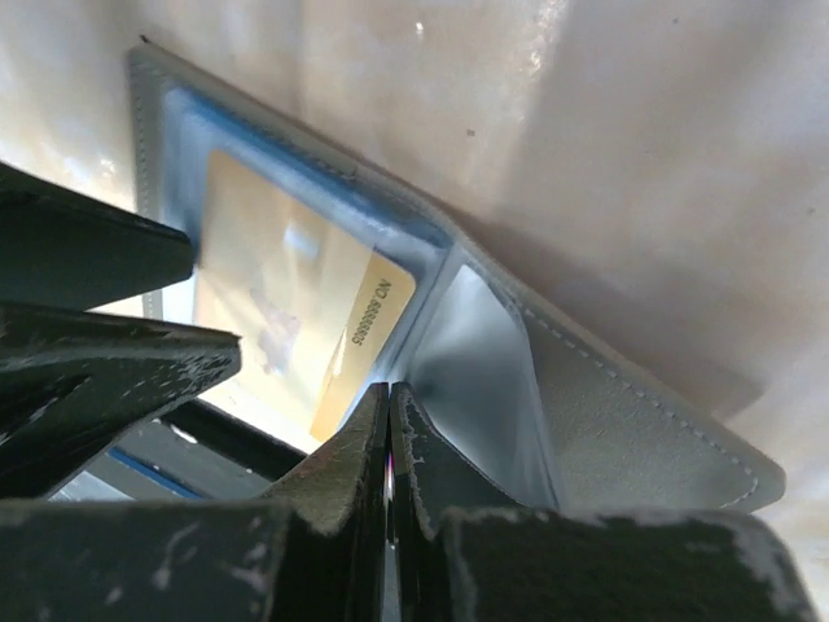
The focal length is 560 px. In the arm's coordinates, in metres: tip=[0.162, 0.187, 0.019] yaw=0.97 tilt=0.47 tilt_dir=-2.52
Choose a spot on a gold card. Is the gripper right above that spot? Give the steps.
Gold card: at (301, 290)
Spot straight below the gripper: (406, 369)
Gap right in the image ≈ -0.024 m
Gap up in the image ≈ 0.026 m
Image right, in the arm's axes = (cos(yaw), sin(yaw)) = (cos(0.97), sin(0.97)) = (0.565, 0.825)
Image up, in the arm's axes = (-sin(yaw), cos(yaw)) = (-0.825, 0.565)
Move = gap right × image right + gap up × image up = -0.024 × (0.565, 0.825) + 0.026 × (-0.825, 0.565) = (-0.035, -0.005) m
Target = tip + move = (0.162, 0.187) + (-0.035, -0.005) = (0.127, 0.182) m
Distance to move = √((-0.035)² + (-0.005)²) = 0.035 m
Lined up (within 0.02 m)? 0.035 ≥ 0.02, so no
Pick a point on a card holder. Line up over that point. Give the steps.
Card holder: at (582, 437)
Spot straight below the gripper: (406, 369)
Gap right in the image ≈ 0.049 m
Gap up in the image ≈ 0.018 m, ignoring height (the point only appears below the landing spot because of the viewpoint)
Image right, in the arm's axes = (cos(yaw), sin(yaw)) = (cos(0.97), sin(0.97)) = (0.565, 0.825)
Image up, in the arm's axes = (-sin(yaw), cos(yaw)) = (-0.825, 0.565)
Move = gap right × image right + gap up × image up = 0.049 × (0.565, 0.825) + 0.018 × (-0.825, 0.565) = (0.013, 0.051) m
Target = tip + move = (0.162, 0.187) + (0.013, 0.051) = (0.175, 0.238) m
Distance to move = √(0.013² + 0.051²) = 0.053 m
Lined up to begin with (within 0.02 m)? 0.053 ≥ 0.02, so no
